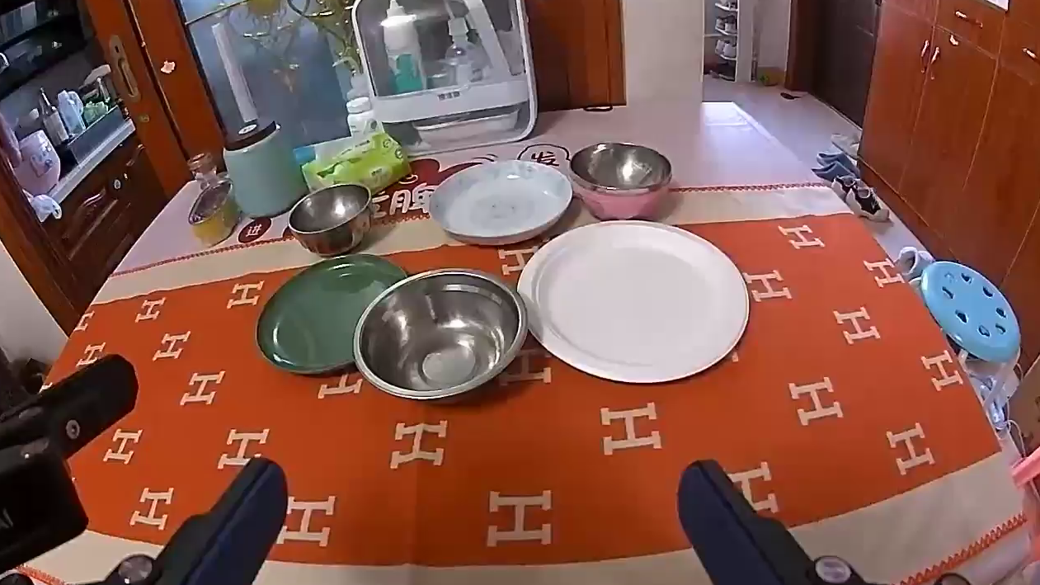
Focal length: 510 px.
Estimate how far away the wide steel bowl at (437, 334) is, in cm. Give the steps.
True size ≈ 15.3 cm
Edge pixels: (353, 344), (527, 324)
Size in the image = √((527 - 353)² + (344 - 324)²) = 175 px
Depth = focal length · true size / size in the image = 510 · 15.3 / 175 = 44.6 cm
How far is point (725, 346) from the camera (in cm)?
41.4
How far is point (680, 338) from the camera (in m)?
0.444
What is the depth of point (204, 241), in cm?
69.9
